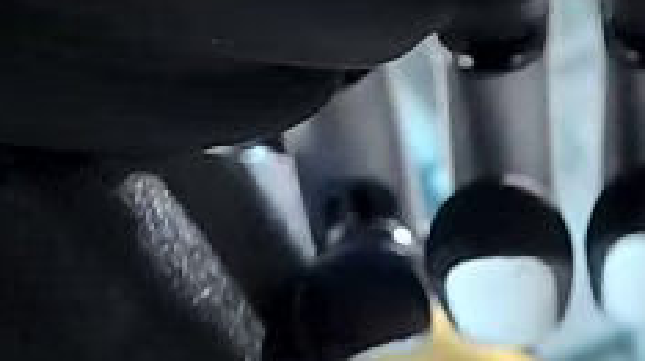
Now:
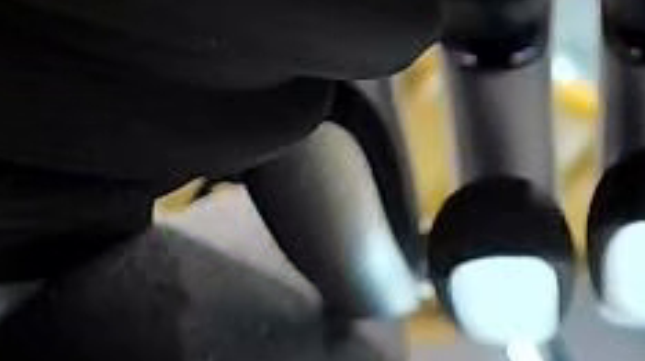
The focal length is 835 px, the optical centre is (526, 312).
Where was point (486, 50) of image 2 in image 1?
on the gripper
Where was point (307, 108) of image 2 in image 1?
on the gripper
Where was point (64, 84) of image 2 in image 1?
on the gripper
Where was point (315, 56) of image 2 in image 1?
on the gripper
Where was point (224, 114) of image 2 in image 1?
on the gripper
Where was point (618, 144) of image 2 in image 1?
on the gripper
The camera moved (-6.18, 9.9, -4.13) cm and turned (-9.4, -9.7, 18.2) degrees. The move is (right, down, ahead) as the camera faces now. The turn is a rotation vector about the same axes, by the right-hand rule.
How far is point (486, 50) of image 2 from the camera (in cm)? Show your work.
In image 1: it moves with the camera, so can't triangulate
Depth ~ 11.2 cm
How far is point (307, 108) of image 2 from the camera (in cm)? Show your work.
In image 1: it moves with the camera, so can't triangulate
Depth ~ 7.7 cm
